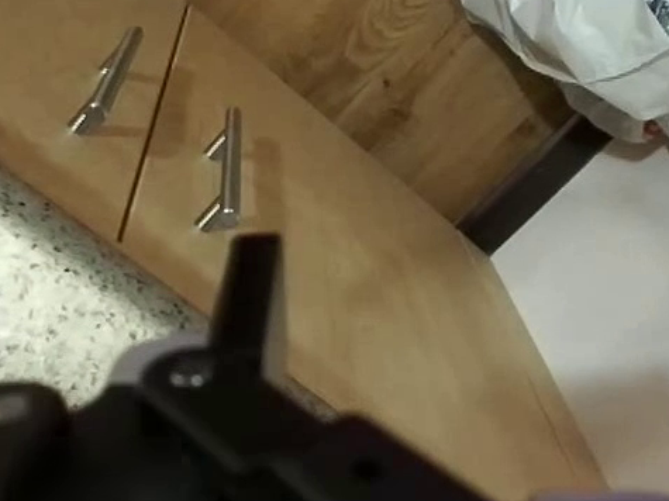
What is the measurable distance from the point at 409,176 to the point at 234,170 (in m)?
0.551

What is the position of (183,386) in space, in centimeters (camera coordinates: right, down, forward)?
(-1.6, 1.5, 11.5)

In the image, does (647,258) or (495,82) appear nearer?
(647,258)

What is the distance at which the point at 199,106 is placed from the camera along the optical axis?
2.463 ft

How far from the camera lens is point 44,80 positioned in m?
0.547

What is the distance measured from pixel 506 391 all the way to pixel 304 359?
29.7cm

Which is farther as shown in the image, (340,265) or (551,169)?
(551,169)

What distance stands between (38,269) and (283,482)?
0.324 m

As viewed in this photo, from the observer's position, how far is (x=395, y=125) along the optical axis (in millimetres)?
1158

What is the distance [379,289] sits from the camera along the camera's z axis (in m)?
0.729

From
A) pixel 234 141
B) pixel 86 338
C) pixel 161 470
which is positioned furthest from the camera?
pixel 234 141

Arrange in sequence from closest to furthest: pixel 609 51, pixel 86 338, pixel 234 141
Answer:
1. pixel 86 338
2. pixel 234 141
3. pixel 609 51

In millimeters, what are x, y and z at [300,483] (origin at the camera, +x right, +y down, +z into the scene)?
(-3, 20, 92)

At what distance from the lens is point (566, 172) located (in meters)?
1.180

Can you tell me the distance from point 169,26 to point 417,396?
42.3 centimetres

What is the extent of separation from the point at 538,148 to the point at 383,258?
0.443 metres

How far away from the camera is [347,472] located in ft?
0.306

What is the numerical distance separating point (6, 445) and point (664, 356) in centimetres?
82.7

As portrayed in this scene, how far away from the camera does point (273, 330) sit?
13.6cm

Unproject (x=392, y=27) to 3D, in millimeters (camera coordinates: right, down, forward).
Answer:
(63, -244, 1109)

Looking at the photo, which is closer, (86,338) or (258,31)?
(86,338)

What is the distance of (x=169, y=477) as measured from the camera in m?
0.116

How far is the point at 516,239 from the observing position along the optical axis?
1.190m
